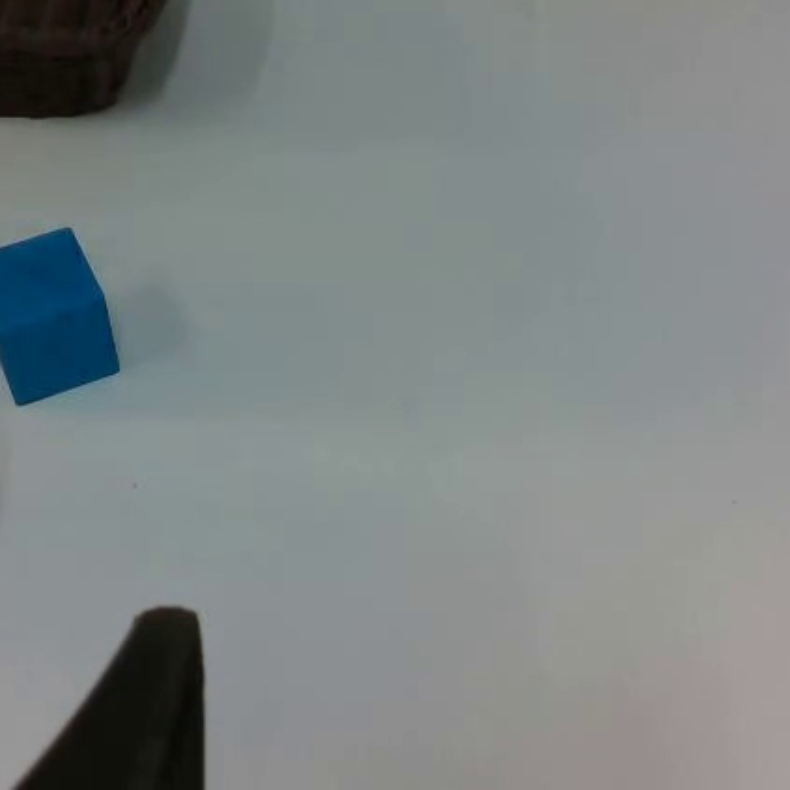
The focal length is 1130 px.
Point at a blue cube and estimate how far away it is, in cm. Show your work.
Location: (40, 296)
Endpoints: (22, 242), (70, 387)
Apparent span = √((70 - 22)² + (387 - 242)²) = 153 px
Real span ≈ 6.7 cm
Distance = focal length × real span / apparent span = 1130 × 6.7 / 153 = 49.5 cm
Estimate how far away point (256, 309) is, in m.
0.536
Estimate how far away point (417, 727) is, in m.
0.401
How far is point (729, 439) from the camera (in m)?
0.476
